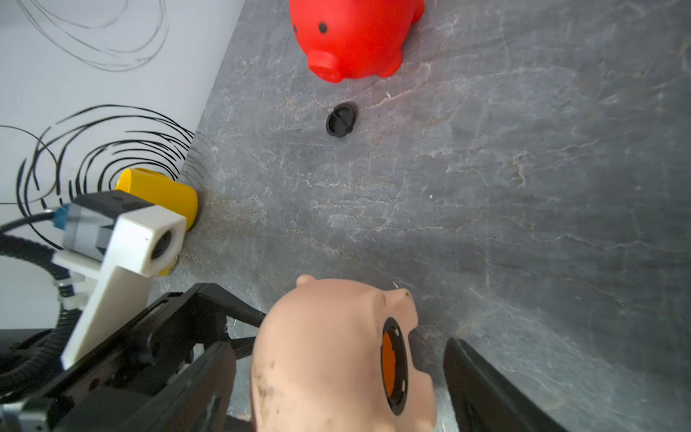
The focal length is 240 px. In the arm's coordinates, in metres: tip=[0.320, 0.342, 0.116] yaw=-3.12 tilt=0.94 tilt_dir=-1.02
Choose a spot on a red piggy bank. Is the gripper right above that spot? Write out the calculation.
Red piggy bank: pixel (349, 33)
Going straight down, the gripper lands at: (410, 334)
Gap right in the image ≈ -0.017 m
Gap up in the image ≈ 0.197 m
Image right, in the arm's axes = (cos(yaw), sin(yaw)) = (cos(-3.12), sin(-3.12)) = (-1.000, -0.022)
Image up, in the arm's axes = (-sin(yaw), cos(yaw)) = (0.022, -1.000)
Move = gap right × image right + gap up × image up = -0.017 × (-1.000, -0.022) + 0.197 × (0.022, -1.000) = (0.021, -0.197) m
Goal = tip + move = (0.320, 0.342) + (0.021, -0.197) = (0.341, 0.145) m
Length of the move = √(0.021² + (-0.197)²) = 0.198 m
Lined up (within 0.02 m)? 0.198 ≥ 0.02, so no
